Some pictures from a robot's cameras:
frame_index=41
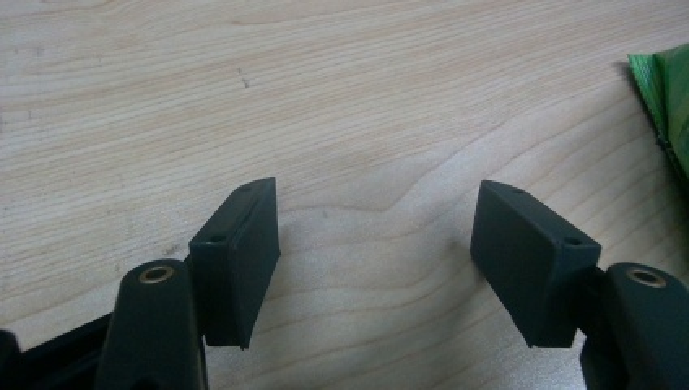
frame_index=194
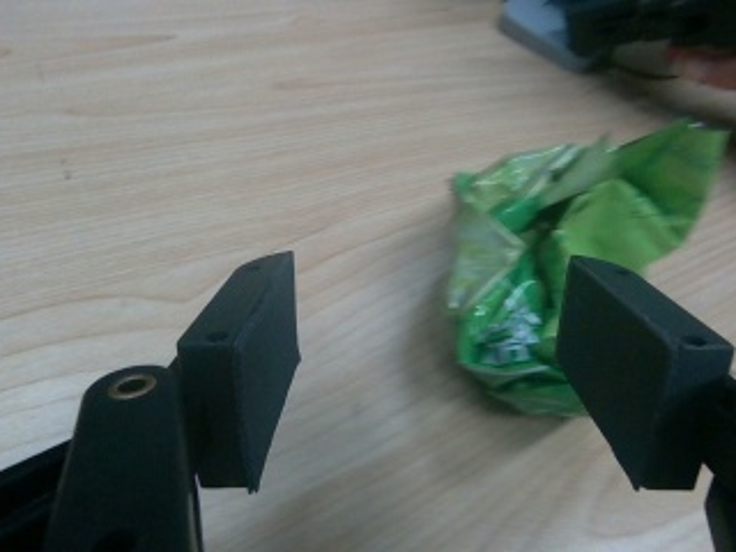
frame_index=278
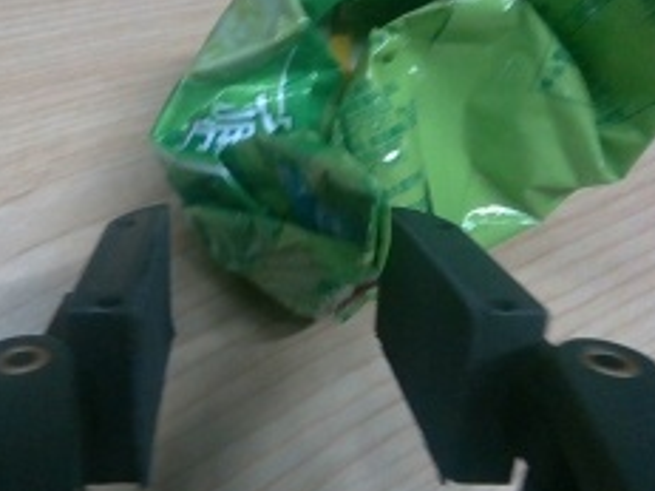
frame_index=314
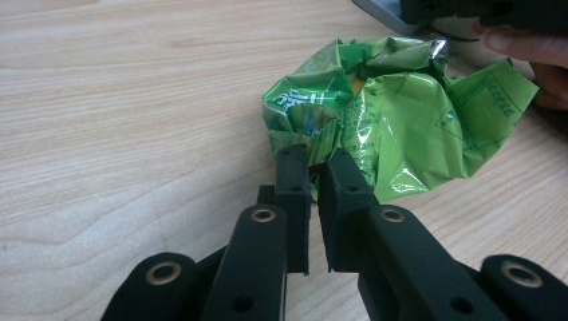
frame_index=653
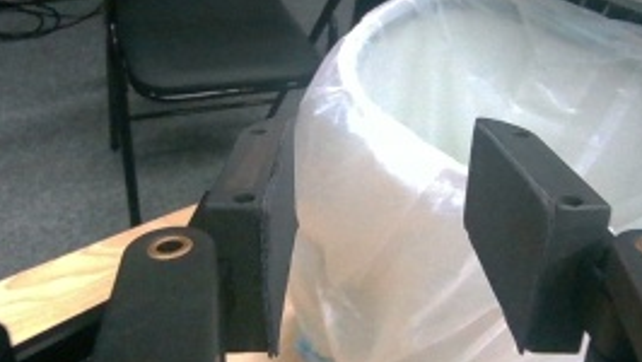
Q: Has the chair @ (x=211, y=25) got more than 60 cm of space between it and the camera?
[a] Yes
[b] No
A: [a]
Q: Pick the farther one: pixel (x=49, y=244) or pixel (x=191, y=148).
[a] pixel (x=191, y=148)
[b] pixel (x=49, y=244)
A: [a]
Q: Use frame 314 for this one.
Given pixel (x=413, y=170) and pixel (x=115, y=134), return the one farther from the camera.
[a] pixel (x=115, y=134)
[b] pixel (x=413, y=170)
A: [a]
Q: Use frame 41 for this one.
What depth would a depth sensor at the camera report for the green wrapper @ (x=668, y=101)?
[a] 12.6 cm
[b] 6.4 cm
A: [a]
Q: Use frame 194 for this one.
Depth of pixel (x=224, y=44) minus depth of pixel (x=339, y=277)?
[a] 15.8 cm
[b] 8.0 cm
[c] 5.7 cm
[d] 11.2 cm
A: [b]
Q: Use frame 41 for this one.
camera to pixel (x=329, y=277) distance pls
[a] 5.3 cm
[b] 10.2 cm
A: [b]
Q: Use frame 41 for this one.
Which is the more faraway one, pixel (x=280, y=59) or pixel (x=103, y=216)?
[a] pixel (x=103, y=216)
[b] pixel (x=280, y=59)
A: [b]
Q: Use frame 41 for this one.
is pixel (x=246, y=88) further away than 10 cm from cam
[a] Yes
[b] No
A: [a]
